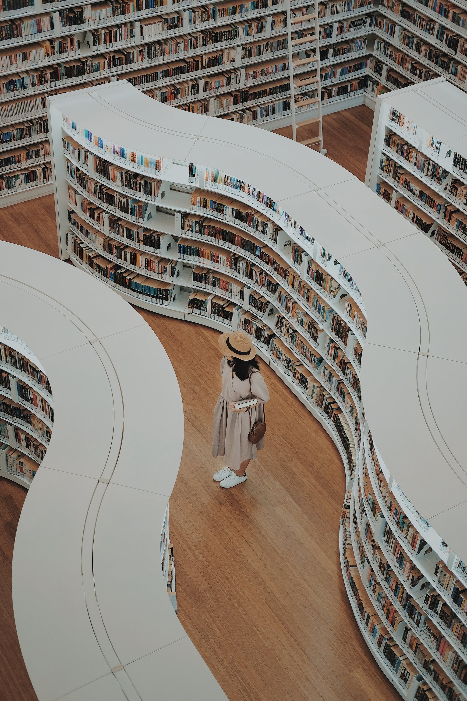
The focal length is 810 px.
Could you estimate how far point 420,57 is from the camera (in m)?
10.4

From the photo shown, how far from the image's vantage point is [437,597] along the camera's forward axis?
5.14 m

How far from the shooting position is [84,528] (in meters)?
4.64

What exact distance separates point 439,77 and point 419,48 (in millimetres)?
1920

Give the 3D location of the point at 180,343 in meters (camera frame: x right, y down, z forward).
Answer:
(-0.53, -0.07, 8.25)

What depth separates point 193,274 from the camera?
26.9ft

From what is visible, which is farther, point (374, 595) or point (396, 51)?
point (396, 51)

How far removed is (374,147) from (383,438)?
435cm

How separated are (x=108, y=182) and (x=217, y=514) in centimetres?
343

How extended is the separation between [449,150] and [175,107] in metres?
3.76

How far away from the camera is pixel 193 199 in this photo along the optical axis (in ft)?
25.0

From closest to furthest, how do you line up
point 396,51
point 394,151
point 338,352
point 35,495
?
point 35,495, point 338,352, point 394,151, point 396,51

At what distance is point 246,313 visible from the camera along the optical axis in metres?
8.10

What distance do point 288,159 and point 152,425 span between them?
11.0 feet

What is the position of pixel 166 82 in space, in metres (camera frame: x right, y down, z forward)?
(-0.81, -3.24, 9.82)

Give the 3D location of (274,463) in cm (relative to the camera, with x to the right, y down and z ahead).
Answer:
(36, 100, 720)

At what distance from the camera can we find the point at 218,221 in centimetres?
783

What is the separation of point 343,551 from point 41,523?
272cm

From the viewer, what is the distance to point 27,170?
9.68 metres

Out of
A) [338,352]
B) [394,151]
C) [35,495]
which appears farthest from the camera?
[394,151]

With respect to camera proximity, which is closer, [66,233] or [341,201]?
[341,201]

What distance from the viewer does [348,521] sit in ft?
21.1
